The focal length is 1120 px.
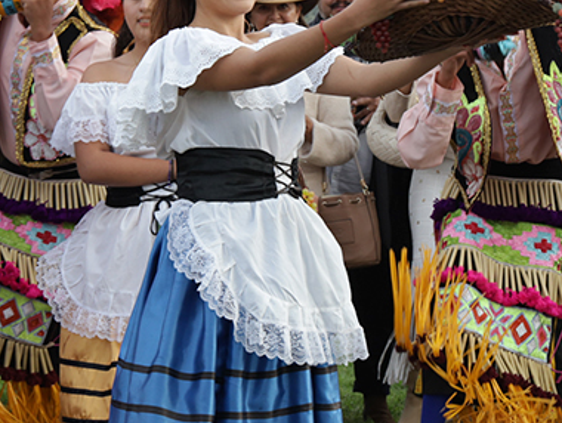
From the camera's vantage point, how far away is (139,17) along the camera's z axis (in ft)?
13.4

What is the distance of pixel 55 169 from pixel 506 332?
72.1 inches

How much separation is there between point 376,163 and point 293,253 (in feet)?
9.20

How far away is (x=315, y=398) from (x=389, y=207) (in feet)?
9.02

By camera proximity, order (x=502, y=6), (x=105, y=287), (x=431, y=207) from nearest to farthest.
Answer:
(x=502, y=6) → (x=105, y=287) → (x=431, y=207)

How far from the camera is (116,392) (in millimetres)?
3010

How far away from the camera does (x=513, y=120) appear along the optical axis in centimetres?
401

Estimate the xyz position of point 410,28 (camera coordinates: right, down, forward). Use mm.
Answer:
(307, -434, 2646)

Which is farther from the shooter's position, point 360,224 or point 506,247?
point 360,224

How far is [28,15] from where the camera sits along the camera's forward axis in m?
4.24

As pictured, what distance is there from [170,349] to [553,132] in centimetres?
166

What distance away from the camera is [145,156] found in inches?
160

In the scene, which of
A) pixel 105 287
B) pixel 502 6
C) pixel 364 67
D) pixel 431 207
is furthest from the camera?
pixel 431 207

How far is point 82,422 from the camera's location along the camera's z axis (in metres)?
4.00

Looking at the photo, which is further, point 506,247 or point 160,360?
point 506,247

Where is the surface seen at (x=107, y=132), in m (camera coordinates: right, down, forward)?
(-0.59, -0.27, 3.85)

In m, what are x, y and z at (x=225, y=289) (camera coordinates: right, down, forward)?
(-0.14, 0.20, 2.87)

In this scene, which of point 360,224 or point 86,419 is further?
point 360,224

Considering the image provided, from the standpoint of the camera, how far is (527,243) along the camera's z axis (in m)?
4.06

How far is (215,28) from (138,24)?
3.63ft

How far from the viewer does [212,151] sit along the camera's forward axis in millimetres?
2993

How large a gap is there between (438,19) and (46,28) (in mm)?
2099

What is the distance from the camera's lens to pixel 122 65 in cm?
404
